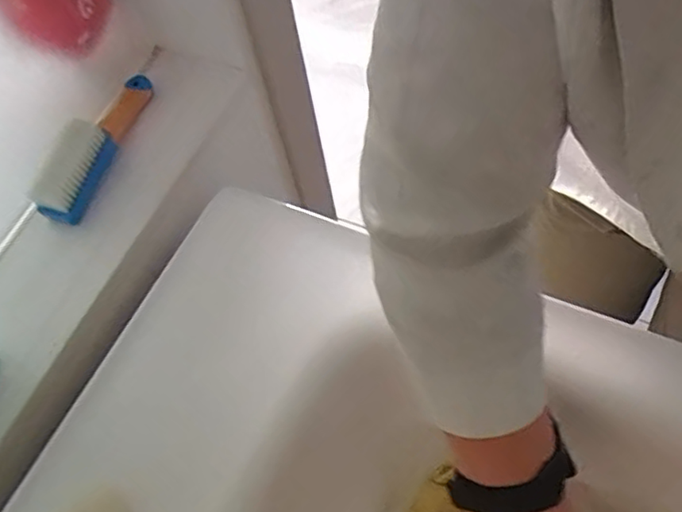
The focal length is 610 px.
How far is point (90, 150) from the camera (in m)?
0.486
